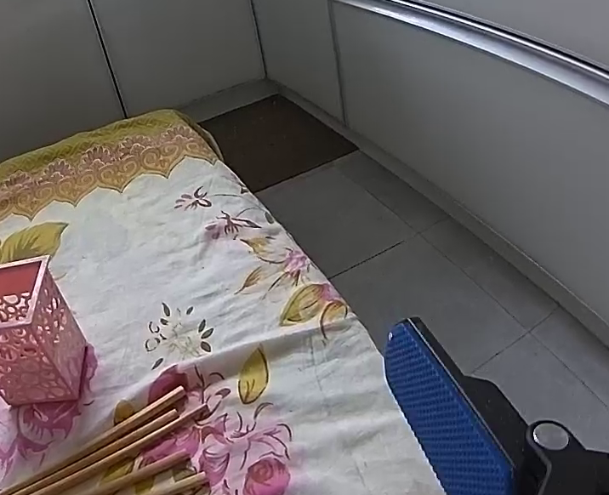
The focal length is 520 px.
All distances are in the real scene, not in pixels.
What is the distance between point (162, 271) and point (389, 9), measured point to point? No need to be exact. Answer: approx. 59 cm
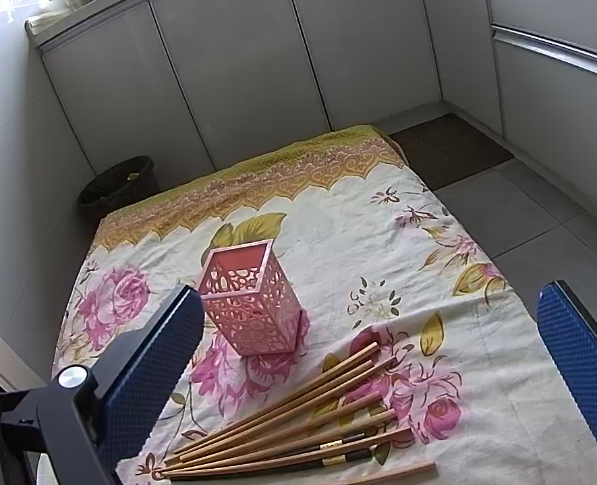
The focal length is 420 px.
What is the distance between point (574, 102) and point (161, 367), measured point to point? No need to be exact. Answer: approx. 84 cm
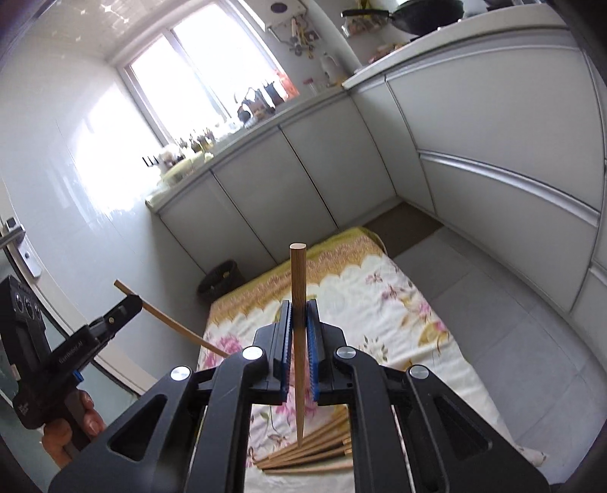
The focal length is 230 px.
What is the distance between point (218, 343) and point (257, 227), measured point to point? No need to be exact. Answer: approx. 73 cm
